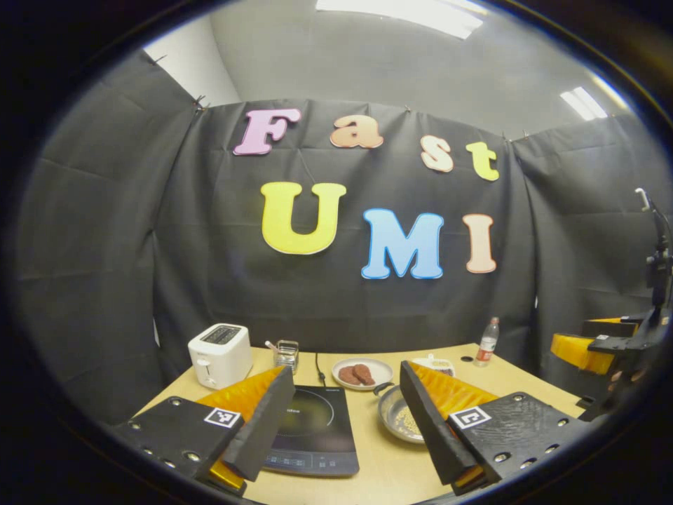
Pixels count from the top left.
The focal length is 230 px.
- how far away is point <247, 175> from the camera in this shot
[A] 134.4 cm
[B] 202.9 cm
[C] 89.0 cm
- C
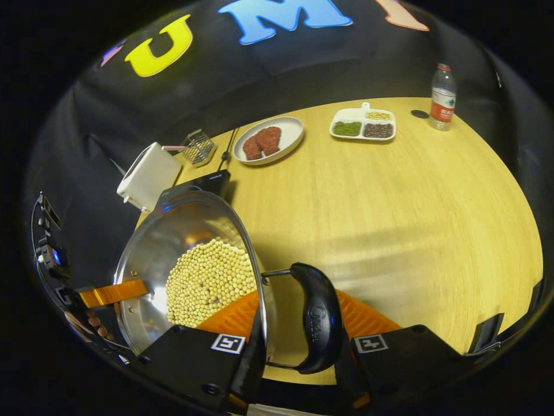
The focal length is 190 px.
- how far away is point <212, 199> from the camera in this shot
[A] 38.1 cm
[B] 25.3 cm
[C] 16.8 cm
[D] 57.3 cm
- C
